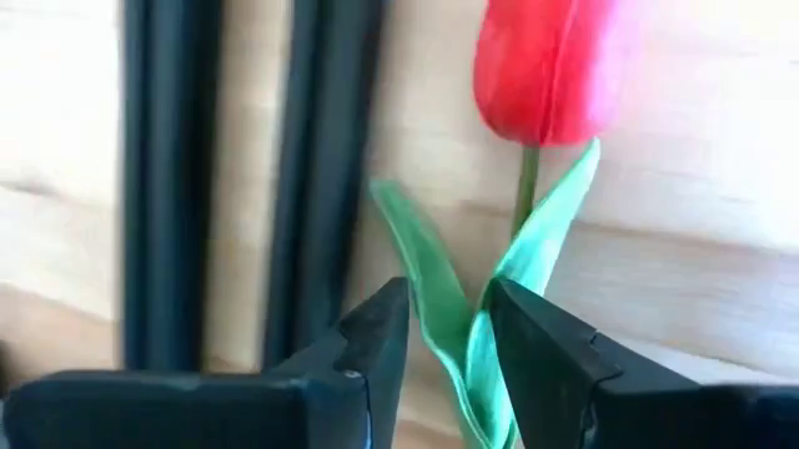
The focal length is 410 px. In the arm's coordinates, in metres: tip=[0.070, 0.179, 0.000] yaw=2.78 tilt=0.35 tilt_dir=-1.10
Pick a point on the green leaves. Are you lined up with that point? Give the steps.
Green leaves: pixel (465, 327)
Where the gripper would land: (440, 298)
Gap right in the image ~ 0.006 m
Gap up in the image ~ -0.007 m
Image right, in the arm's axes = (cos(yaw), sin(yaw)) = (cos(2.78), sin(2.78)) = (-0.935, 0.354)
Image up, in the arm's axes = (-sin(yaw), cos(yaw)) = (-0.354, -0.935)
Move = gap right * image right + gap up * image up = 0.006 * (-0.935, 0.354) + (-0.007) * (-0.354, -0.935) = (-0.003, 0.009) m
New position = tip + move = (0.070, 0.179) + (-0.003, 0.009) = (0.067, 0.188) m
Length of the move = sqrt((-0.003)**2 + 0.009**2) = 0.009 m
Lined up (within 0.02 m)? 0.009 < 0.02, so yes
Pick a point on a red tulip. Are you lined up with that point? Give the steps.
Red tulip: pixel (542, 69)
Where the gripper would land: (440, 298)
Gap right in the image ~ 0.023 m
Gap up in the image ~ 0.055 m
Image right, in the arm's axes = (cos(yaw), sin(yaw)) = (cos(2.78), sin(2.78)) = (-0.935, 0.354)
Image up, in the arm's axes = (-sin(yaw), cos(yaw)) = (-0.354, -0.935)
Move = gap right * image right + gap up * image up = 0.023 * (-0.935, 0.354) + 0.055 * (-0.354, -0.935) = (-0.041, -0.043) m
New position = tip + move = (0.070, 0.179) + (-0.041, -0.043) = (0.029, 0.136) m
Length of the move = sqrt((-0.041)**2 + (-0.043)**2) = 0.059 m
Lined up (within 0.02 m)? 0.059 >= 0.02, so no
